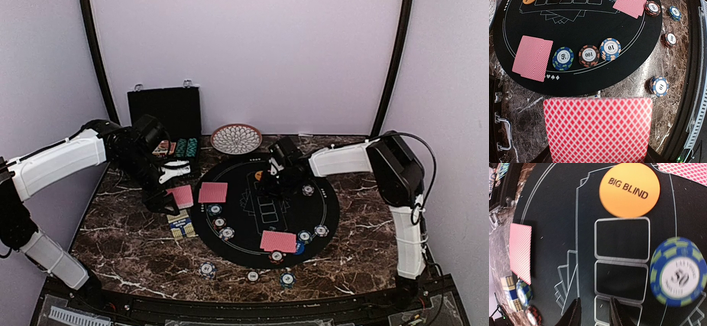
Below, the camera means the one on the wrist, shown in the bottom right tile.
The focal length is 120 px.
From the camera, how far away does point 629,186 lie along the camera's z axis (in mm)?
79

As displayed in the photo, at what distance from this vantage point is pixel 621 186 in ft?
0.268

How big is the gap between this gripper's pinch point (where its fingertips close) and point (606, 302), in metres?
0.012

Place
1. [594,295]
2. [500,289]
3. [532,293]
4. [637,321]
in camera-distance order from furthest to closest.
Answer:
[500,289] > [532,293] > [594,295] > [637,321]

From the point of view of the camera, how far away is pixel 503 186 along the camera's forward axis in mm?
164

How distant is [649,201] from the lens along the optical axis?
7.3cm

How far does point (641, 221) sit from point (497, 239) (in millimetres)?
397

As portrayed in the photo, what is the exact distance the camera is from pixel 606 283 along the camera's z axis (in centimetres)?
9.8

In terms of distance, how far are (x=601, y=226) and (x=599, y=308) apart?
7.8 centimetres

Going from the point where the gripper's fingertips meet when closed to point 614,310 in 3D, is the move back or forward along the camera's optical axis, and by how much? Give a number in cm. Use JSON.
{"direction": "back", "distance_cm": 1.9}

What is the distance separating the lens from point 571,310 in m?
0.071

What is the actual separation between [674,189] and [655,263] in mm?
56

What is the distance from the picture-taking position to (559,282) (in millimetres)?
129

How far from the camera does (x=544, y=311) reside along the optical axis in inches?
6.17

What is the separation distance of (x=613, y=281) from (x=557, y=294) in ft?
0.268

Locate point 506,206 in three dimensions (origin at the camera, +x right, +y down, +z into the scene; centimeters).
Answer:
(-18.3, -8.0, 18.5)

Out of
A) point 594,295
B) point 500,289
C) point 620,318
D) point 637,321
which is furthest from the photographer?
point 500,289

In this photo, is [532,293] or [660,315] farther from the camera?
[532,293]

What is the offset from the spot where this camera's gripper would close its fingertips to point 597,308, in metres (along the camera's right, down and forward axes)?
(0.003, 0.012, 0.011)

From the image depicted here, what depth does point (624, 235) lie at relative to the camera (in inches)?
3.47

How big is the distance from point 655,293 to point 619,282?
0.033 metres

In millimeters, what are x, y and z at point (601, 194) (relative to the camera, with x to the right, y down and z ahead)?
(6, -43, 92)

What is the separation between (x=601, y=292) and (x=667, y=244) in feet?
0.227

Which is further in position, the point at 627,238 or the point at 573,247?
the point at 573,247

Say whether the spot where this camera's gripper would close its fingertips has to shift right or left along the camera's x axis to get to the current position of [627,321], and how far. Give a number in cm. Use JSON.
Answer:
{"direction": "right", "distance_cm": 1.9}

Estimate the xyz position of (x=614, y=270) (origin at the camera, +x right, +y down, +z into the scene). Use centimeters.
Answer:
(1.6, 2.1, 9.4)

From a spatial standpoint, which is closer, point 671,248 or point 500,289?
point 671,248
